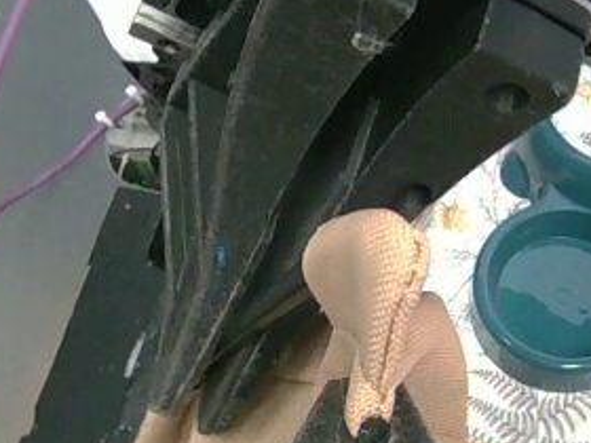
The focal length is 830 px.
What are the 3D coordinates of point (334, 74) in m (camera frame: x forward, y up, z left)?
(0.148, 0.025, -0.007)

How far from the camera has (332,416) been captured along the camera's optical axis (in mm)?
120

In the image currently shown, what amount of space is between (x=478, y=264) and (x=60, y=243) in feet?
0.986

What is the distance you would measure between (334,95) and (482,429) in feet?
1.266

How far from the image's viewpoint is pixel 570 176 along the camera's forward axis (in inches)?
19.86

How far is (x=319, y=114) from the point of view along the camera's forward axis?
0.512 feet

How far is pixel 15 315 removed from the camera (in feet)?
1.944

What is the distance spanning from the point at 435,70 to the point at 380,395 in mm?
61

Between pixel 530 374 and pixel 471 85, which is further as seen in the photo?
pixel 530 374

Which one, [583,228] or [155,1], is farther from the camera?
[583,228]

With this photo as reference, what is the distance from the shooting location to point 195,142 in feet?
0.645

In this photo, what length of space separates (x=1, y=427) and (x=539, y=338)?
0.354 metres

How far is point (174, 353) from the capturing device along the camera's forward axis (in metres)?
0.190

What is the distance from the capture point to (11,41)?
71.4 centimetres

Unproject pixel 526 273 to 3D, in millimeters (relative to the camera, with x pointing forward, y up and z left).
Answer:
(525, -33, -150)

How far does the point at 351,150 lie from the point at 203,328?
5.1 centimetres

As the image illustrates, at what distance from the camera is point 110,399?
21.57 inches

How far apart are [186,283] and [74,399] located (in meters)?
0.386

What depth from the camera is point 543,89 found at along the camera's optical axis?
142 millimetres

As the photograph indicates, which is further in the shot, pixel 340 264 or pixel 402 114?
pixel 402 114

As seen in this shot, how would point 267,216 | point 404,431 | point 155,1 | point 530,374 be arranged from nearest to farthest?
point 404,431, point 267,216, point 155,1, point 530,374

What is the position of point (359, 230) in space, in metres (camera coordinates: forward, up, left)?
(0.125, -0.002, -0.010)

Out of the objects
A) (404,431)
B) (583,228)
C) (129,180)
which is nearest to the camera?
(404,431)
